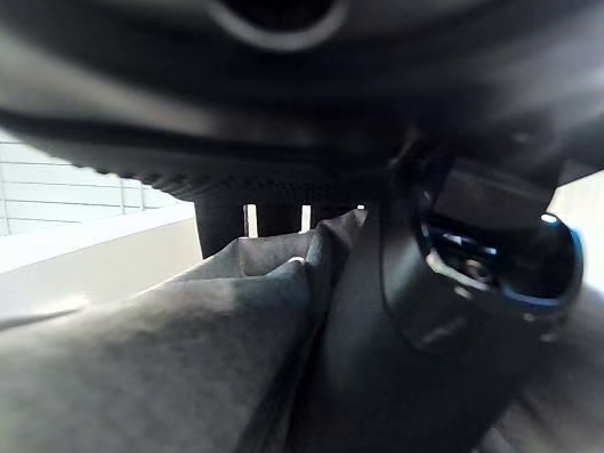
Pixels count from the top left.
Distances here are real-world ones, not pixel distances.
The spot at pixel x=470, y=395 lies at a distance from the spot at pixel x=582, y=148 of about 5.4 cm.
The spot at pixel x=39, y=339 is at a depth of 6.5 cm.
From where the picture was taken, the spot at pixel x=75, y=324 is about 7.0 cm away.
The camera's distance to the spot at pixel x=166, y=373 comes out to 6.8 cm.
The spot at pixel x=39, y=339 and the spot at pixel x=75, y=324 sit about 0.6 cm from each other.
